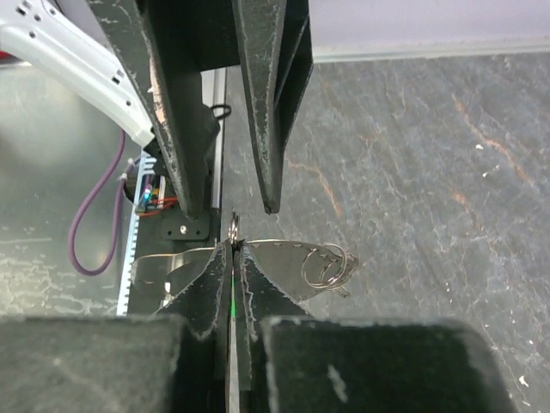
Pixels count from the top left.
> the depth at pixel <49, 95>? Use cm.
61.8
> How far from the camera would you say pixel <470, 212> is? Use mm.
531
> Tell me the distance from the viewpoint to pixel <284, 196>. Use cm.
53.9
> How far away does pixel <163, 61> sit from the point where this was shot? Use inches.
5.0
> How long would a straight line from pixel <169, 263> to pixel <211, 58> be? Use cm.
36.5
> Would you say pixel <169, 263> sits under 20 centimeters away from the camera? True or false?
False.
